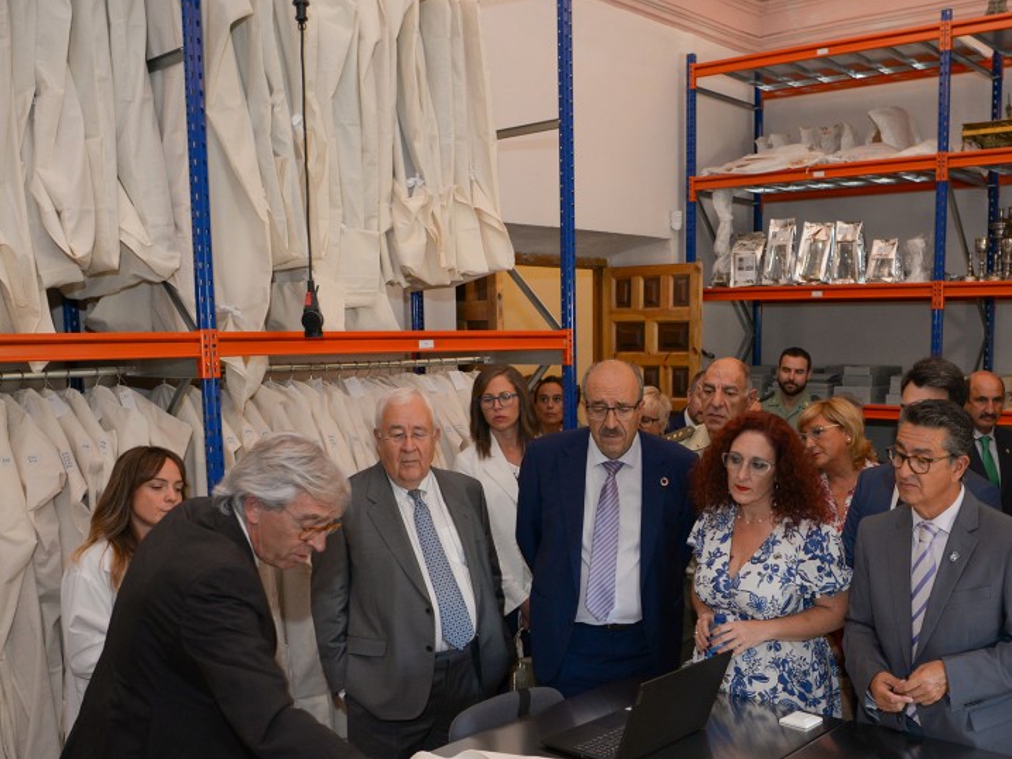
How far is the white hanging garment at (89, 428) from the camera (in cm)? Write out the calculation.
Opposite edges: (64, 388), (110, 474)
True size: about 29.4 cm
Apparent size = sqrt((110 - 64)^2 + (474 - 388)^2) = 98 px
Focal length: about 1100 px
Distance from the camera = focal length * true size / apparent size = 1100 * 29.4 / 98 = 330.0 cm
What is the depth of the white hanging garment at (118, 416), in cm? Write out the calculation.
Opposite edges: (97, 385), (127, 449)
True size: about 22.0 cm
Apparent size = sqrt((127 - 97)^2 + (449 - 385)^2) = 71 px
Distance from the camera = focal length * true size / apparent size = 1100 * 22.0 / 71 = 340.8 cm
